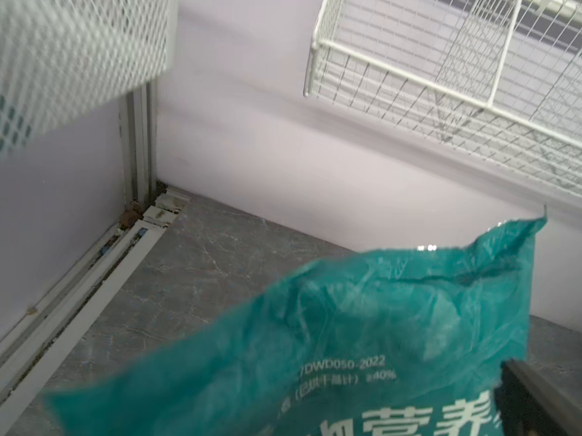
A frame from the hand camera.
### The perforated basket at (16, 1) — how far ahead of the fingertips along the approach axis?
about 4.3 cm

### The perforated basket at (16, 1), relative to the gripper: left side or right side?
left

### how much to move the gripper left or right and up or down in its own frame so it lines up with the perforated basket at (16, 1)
left by 8.8 cm, up by 9.0 cm

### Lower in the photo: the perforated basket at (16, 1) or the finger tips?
the finger tips

